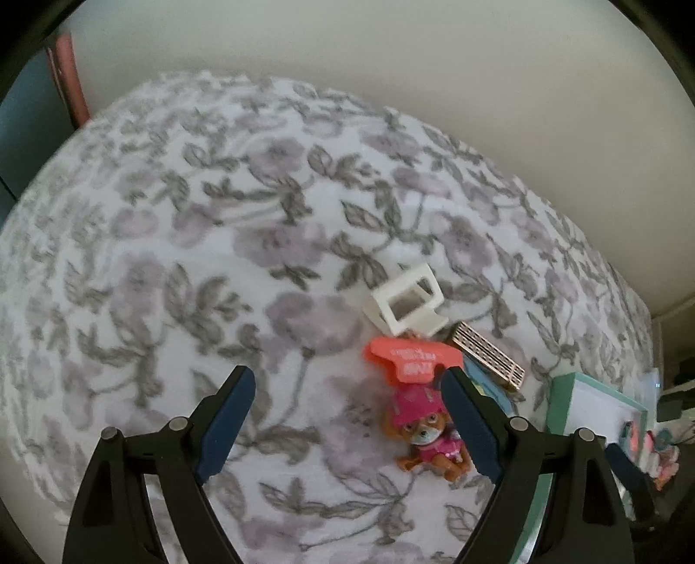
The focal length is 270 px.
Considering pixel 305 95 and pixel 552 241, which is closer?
pixel 552 241

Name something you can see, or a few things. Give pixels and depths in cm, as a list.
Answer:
- floral bedspread (196, 260): 19.0 cm
- gold perforated bar (487, 354): 18.5 cm
- orange tag (408, 360): 16.6 cm
- pink hat (418, 403): 15.1 cm

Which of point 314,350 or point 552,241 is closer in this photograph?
point 314,350

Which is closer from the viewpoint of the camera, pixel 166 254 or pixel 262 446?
pixel 262 446

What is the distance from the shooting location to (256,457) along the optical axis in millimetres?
148

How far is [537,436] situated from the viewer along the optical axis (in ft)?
0.195

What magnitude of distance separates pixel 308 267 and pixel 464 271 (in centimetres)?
13.7

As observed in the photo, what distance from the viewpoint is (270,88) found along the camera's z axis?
0.307 metres

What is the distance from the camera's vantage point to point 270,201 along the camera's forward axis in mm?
223

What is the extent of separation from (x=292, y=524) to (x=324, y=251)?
0.208m

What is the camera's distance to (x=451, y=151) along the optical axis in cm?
29.7

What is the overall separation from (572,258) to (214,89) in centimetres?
60.8

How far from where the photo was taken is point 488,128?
0.297 m

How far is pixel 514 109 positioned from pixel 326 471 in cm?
47.2

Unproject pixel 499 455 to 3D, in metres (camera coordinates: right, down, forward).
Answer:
(0.045, 0.046, 0.059)

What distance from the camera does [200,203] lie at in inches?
8.35

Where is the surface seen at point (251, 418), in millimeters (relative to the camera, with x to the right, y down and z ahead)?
(-63, 81, 158)

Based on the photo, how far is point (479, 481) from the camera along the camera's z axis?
160 mm
